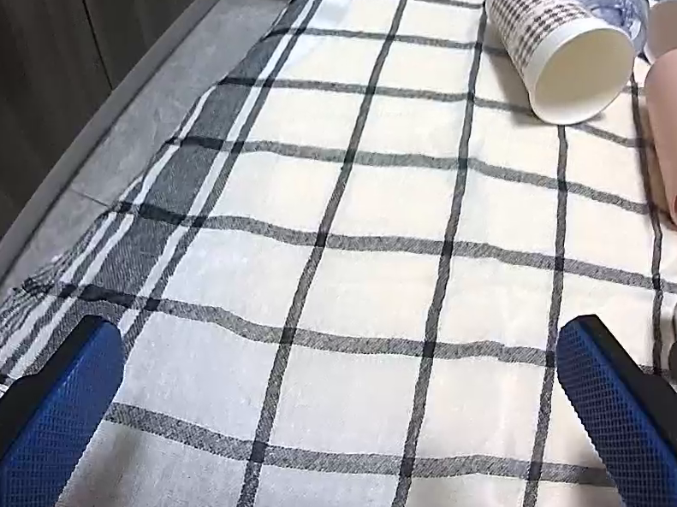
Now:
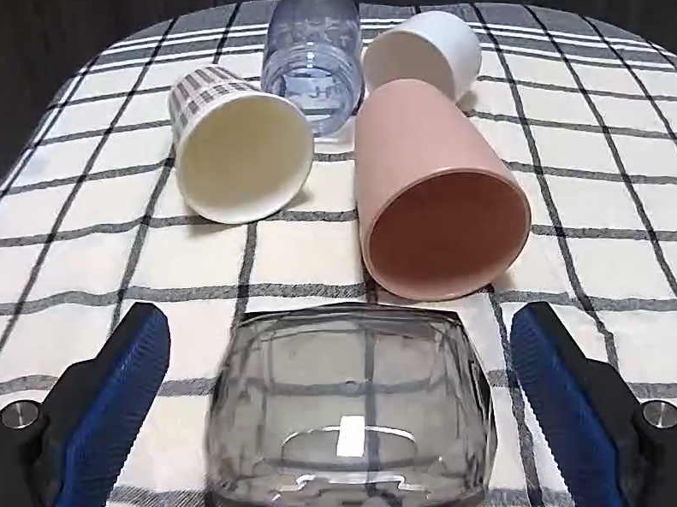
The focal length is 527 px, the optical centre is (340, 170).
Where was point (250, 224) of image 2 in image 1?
[560, 127]
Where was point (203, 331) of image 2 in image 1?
[537, 214]
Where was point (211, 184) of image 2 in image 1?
[550, 88]
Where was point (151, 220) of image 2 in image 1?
[475, 98]
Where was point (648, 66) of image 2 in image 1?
out of view
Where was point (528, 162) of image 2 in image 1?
out of view
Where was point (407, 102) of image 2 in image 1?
out of view
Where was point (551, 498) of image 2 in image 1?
out of view
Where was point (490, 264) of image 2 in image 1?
out of view
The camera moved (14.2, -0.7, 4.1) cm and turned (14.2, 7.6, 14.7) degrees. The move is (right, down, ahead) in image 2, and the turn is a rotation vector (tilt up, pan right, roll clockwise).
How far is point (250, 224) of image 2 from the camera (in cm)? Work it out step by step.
Match in image 1: (560, 127)
Lens distortion: too large to triangulate
Depth ≈ 28.1 cm
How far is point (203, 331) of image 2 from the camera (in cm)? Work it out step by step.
Match in image 1: (537, 214)
Lens distortion: too large to triangulate
Depth ≈ 22.5 cm
